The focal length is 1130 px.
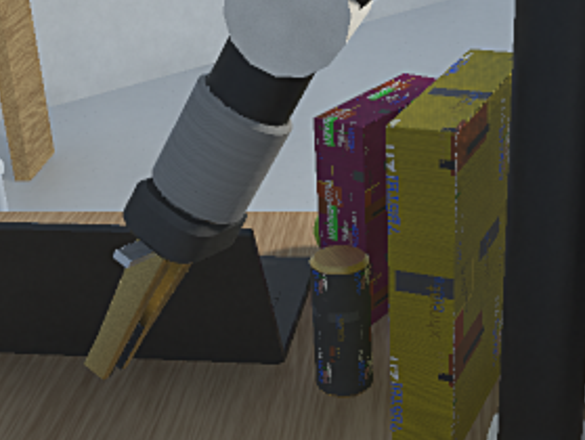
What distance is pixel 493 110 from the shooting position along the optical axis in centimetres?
89.7

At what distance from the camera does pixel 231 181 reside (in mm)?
674

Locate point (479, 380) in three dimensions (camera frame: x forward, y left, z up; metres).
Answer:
(0.976, -0.163, -0.140)

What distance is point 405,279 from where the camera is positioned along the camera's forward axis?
2.875ft

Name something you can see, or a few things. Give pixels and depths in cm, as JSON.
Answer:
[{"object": "can", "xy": [342, 321], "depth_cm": 99.1}, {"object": "box", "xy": [447, 252], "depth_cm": 85.1}, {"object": "laptop", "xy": [78, 279], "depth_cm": 101.9}]

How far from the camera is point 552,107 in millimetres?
599

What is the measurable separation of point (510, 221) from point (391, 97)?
0.50m

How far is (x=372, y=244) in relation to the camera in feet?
3.65

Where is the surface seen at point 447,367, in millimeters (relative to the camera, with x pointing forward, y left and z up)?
(892, -124, -118)

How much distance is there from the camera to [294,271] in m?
1.24

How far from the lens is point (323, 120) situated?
1.08m

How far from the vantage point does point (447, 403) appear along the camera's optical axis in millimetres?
906
